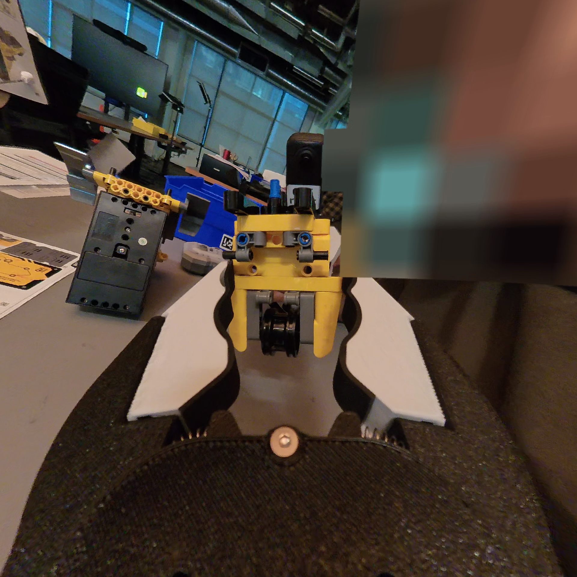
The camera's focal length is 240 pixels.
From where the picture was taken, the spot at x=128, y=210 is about 22.8 cm away.
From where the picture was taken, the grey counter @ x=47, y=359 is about 17.7 cm away.
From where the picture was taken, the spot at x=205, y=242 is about 47.3 cm away.
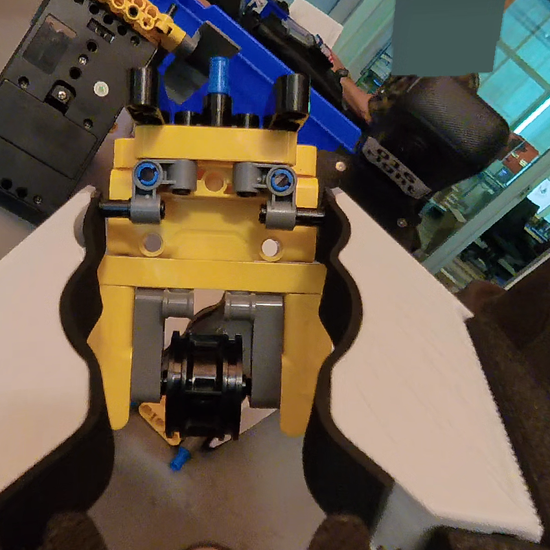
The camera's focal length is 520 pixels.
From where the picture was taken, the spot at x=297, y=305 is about 13.7 cm away.
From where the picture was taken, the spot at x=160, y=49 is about 28.7 cm away.
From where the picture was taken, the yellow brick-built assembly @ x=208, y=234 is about 13.7 cm away.
